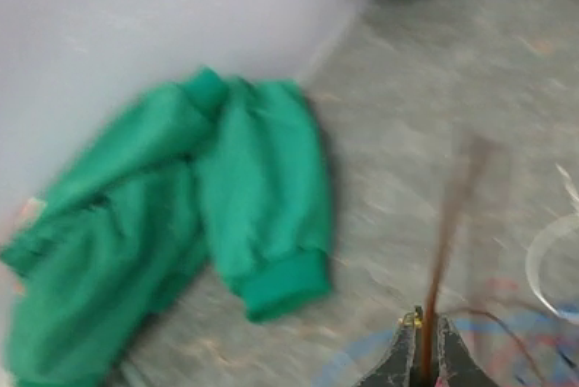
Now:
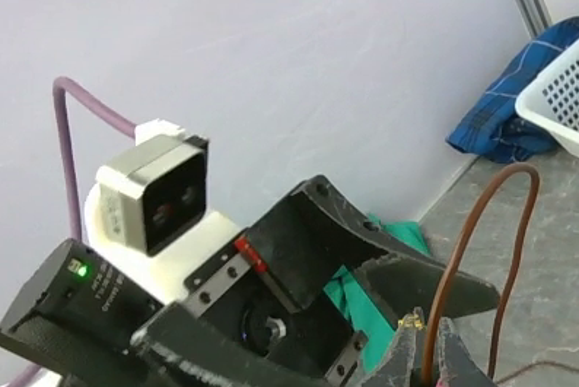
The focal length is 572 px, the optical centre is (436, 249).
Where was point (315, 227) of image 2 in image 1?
out of view
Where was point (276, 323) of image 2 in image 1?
out of view
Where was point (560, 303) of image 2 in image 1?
[481, 157]
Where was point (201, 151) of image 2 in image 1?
moved
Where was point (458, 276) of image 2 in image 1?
moved
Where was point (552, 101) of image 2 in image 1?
out of view
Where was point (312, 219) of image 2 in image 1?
moved
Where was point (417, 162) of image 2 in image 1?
[295, 5]
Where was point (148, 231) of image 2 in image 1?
moved
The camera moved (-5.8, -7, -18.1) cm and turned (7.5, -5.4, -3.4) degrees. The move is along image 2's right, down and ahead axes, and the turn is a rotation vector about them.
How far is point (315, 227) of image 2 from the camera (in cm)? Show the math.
Match in image 1: out of view, so can't triangulate
Estimated depth ≈ 31.4 cm
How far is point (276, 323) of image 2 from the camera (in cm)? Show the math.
Match in image 1: out of view, so can't triangulate
Estimated depth ≈ 28.9 cm
